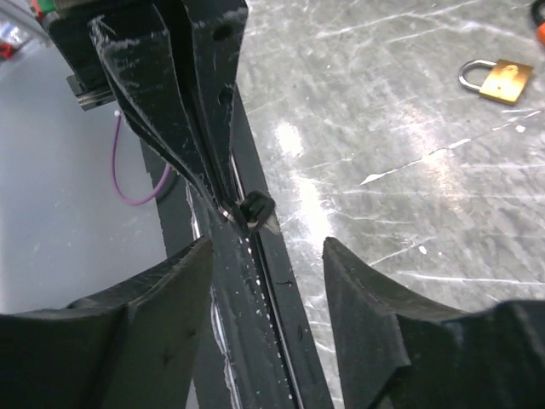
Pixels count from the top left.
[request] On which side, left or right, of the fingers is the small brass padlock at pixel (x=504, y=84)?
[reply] Right.
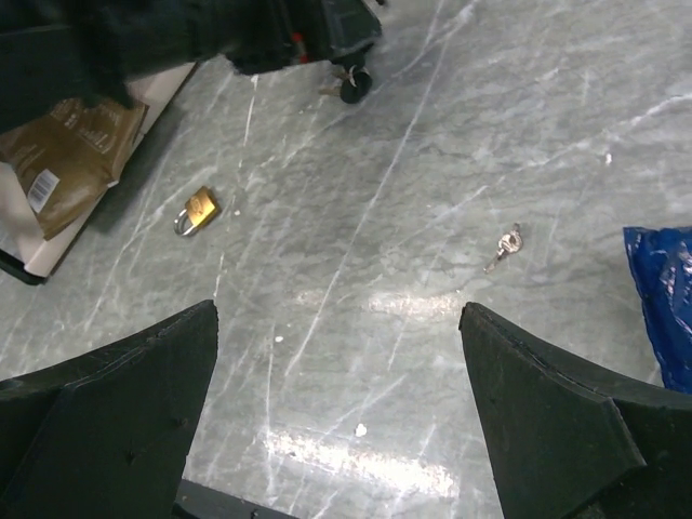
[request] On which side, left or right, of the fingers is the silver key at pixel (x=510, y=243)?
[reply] Right.
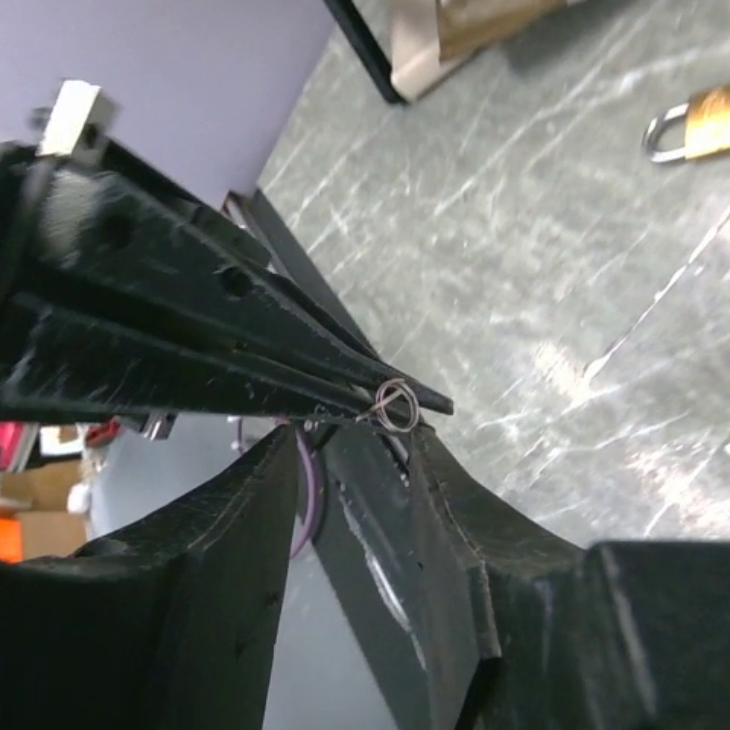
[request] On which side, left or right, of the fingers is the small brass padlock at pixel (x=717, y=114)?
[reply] Right.
